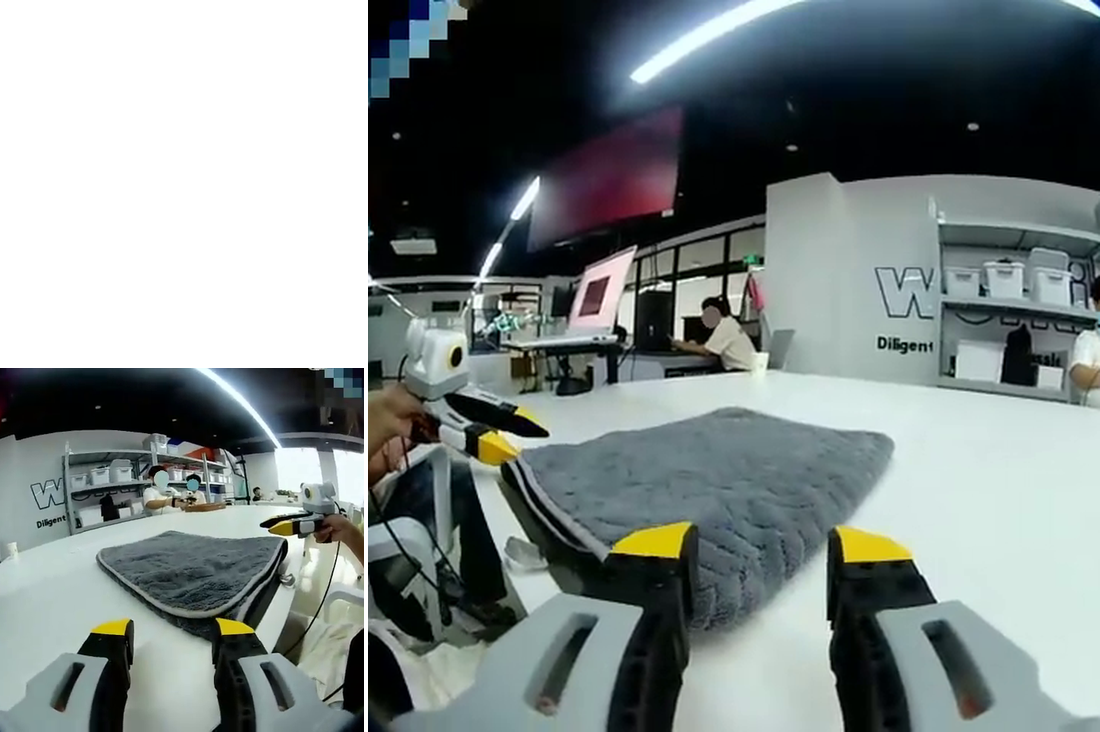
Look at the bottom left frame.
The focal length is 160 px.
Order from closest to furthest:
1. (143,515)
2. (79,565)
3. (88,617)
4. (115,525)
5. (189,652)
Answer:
(189,652) < (88,617) < (79,565) < (115,525) < (143,515)

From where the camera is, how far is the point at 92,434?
6.809ft

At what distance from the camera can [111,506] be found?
2382mm

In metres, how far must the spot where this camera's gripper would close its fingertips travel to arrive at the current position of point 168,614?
0.031

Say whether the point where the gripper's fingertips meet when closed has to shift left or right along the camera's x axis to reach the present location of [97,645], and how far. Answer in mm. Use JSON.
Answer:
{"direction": "left", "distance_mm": 34}

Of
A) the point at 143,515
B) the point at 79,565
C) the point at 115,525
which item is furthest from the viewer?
the point at 143,515

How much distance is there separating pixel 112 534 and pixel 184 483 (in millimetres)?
2894

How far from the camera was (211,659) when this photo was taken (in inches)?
4.08

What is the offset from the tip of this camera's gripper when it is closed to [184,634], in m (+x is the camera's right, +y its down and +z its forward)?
(0.015, 0.027, 0.010)

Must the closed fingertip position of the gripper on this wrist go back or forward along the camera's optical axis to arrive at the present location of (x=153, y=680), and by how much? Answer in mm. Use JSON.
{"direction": "back", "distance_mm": 37}

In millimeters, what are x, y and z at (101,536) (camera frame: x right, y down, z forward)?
(-391, -69, 710)

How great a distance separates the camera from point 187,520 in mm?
890

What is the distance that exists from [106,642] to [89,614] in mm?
120

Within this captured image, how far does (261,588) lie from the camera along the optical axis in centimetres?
15.5

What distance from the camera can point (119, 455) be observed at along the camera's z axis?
2209mm

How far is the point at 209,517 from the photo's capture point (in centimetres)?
92.0

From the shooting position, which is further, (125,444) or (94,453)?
(125,444)

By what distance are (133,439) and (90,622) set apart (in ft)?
12.069

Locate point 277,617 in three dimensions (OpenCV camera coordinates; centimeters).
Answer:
(10.0, 6.8, 13.4)

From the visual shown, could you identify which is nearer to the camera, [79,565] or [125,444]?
[79,565]

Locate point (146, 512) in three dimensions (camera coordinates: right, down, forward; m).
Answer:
(-0.416, -0.448, 1.846)

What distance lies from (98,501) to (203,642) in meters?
2.964

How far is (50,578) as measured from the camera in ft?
0.877

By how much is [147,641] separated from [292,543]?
38.8cm

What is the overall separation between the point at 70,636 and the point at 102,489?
9.534 ft

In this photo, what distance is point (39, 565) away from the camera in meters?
0.357

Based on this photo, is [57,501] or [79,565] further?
[57,501]
